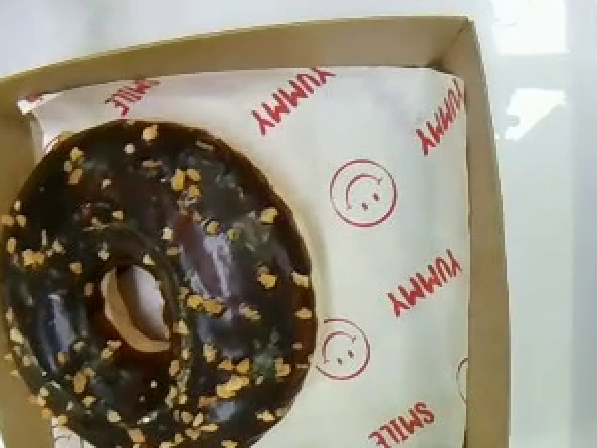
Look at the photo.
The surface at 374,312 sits 8 inches from the camera.
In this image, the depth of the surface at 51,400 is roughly 7 inches.
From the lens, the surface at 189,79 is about 7 inches away.
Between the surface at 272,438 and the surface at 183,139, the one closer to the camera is the surface at 183,139.
